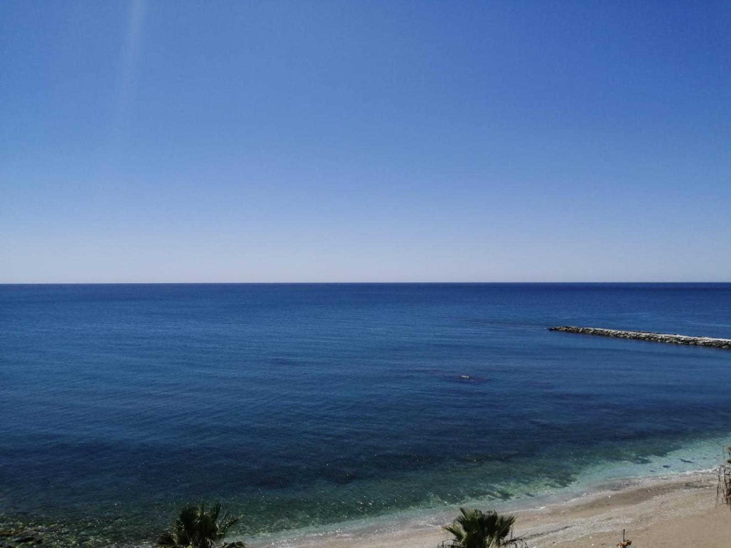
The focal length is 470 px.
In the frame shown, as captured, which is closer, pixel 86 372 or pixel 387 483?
pixel 387 483

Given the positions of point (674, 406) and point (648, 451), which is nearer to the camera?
point (648, 451)

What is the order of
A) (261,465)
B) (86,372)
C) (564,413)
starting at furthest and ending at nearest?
(86,372) → (564,413) → (261,465)

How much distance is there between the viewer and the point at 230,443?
120 feet

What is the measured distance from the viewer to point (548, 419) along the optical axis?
43.2 m

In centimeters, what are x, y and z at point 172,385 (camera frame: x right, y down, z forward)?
(-2258, 1305, 5556)

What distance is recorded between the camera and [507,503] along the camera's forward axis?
91.0 feet

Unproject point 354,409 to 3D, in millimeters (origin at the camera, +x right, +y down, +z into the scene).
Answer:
(-1039, 13115, 45875)

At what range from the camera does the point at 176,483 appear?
98.4 feet

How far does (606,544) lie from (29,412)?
4788 centimetres

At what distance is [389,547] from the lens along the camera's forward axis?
75.4 feet

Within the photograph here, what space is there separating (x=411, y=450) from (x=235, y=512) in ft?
45.8

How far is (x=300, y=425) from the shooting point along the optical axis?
4116 centimetres

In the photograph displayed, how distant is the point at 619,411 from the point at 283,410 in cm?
3264

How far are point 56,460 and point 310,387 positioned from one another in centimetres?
2574

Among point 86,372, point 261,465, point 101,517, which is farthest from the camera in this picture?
point 86,372

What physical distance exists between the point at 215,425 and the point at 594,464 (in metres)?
30.0

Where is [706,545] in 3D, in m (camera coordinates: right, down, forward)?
(15.70, 12.54, 21.84)

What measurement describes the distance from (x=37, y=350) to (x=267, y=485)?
6873cm

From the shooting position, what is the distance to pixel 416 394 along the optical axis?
2040 inches

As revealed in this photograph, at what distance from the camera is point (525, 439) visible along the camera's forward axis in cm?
3803

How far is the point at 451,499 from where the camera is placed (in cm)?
2814

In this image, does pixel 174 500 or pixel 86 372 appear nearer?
pixel 174 500
